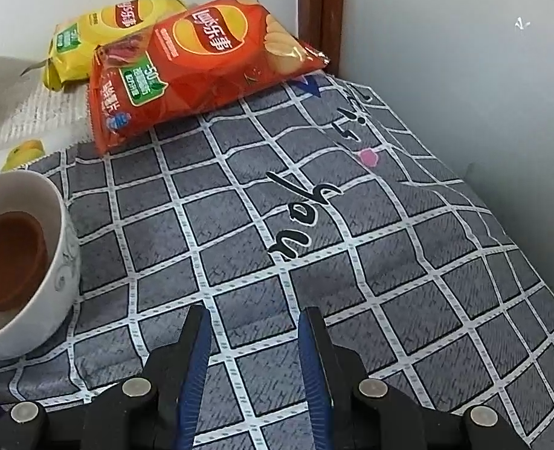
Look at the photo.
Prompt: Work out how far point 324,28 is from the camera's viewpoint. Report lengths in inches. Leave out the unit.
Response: 19.8

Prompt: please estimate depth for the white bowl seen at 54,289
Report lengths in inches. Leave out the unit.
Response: 6.3

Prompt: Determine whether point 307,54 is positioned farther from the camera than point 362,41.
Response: no

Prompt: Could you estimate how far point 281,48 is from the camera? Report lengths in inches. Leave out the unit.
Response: 11.3

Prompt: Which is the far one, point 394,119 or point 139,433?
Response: point 394,119

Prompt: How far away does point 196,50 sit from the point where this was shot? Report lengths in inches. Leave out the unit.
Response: 10.8

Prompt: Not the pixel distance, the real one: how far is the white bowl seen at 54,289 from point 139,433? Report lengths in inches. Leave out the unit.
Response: 5.0

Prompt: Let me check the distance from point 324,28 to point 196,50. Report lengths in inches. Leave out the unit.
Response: 12.1

